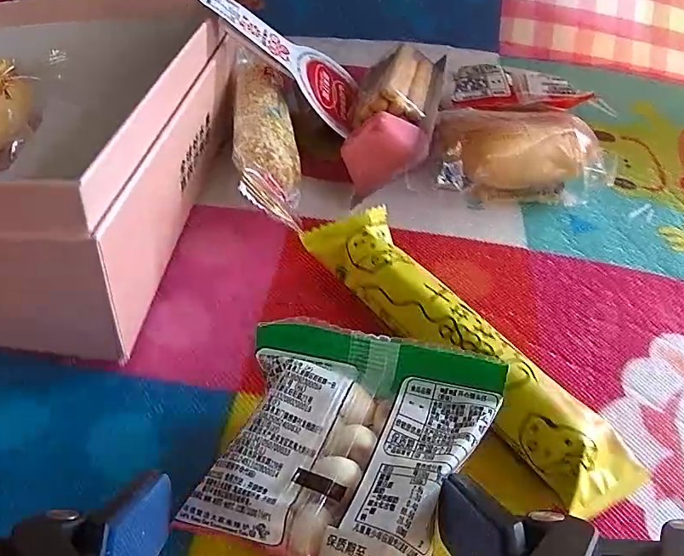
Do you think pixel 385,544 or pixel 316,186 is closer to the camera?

pixel 385,544

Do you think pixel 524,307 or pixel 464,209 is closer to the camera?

pixel 524,307

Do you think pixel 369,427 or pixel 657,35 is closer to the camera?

pixel 369,427

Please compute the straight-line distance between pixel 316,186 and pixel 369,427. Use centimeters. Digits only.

16.9

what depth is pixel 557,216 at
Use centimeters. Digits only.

28.0

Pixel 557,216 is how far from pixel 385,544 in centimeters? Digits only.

20.4

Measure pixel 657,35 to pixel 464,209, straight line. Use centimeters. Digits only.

23.4

